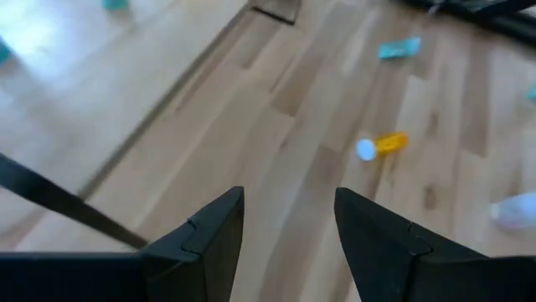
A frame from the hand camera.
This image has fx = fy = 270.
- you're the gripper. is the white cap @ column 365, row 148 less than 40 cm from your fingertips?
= Yep.
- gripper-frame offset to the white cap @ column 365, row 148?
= Right: 10.9 cm / down: 5.4 cm / forward: 22.5 cm.
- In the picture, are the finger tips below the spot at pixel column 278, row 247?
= Nope.
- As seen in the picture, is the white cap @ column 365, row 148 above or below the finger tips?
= Above.
